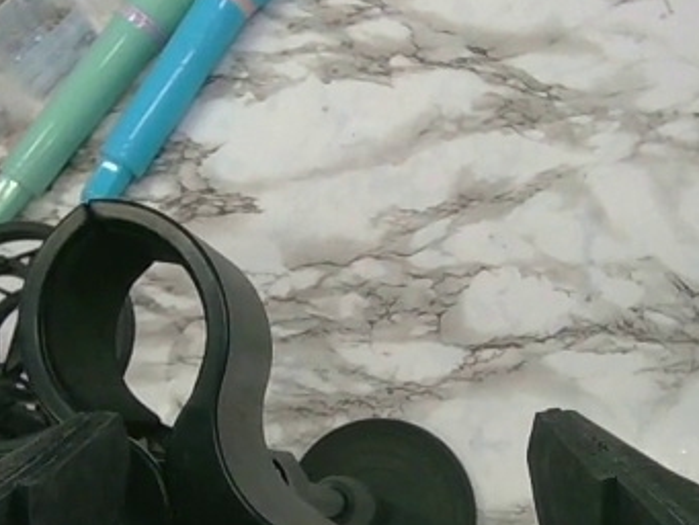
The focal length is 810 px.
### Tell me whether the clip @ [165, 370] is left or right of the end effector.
Left.

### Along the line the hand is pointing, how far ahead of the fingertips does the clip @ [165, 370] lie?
Approx. 8.9 inches.

